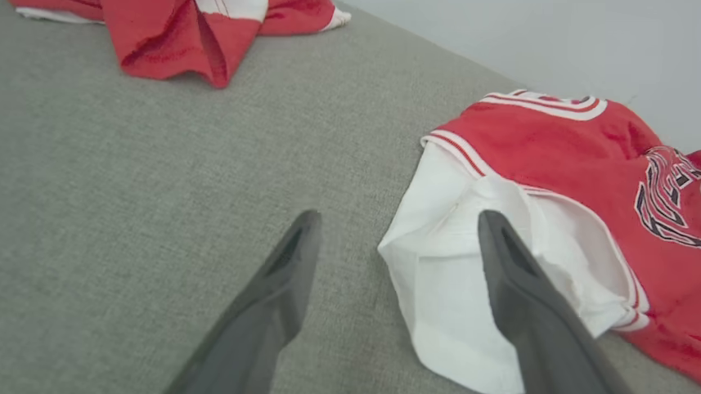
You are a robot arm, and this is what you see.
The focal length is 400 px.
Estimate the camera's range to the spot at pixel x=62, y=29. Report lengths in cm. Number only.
22.6
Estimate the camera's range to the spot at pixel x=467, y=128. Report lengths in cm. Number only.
23.3
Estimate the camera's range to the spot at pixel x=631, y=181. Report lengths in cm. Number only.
23.2
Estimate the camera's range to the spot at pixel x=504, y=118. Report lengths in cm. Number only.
24.3
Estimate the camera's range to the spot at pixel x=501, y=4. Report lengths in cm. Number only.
49.6
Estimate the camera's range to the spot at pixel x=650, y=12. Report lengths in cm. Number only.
45.4
